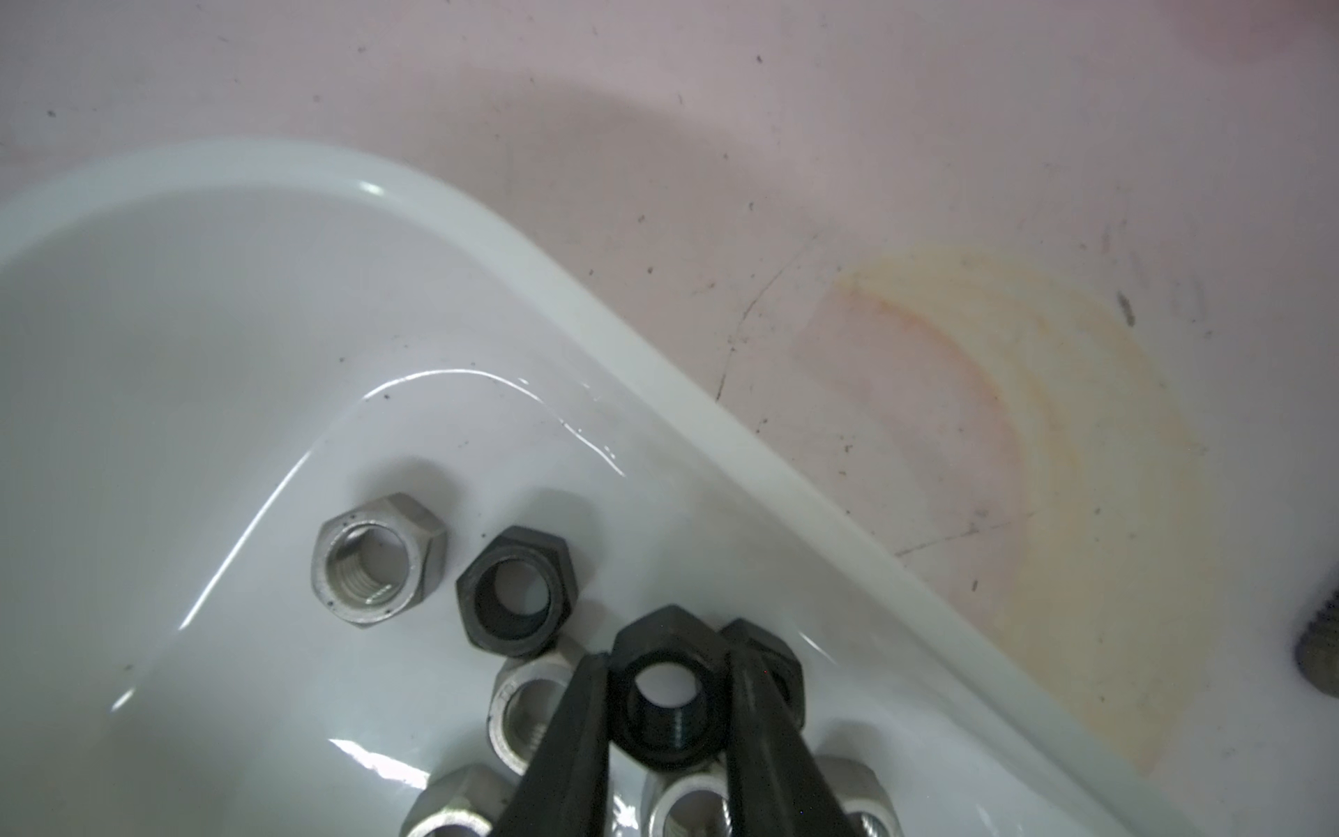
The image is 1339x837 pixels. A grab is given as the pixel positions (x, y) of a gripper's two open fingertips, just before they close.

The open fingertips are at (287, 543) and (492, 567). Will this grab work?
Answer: No

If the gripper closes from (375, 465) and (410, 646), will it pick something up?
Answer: Yes

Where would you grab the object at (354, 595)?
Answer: [[355, 456], [427, 656]]

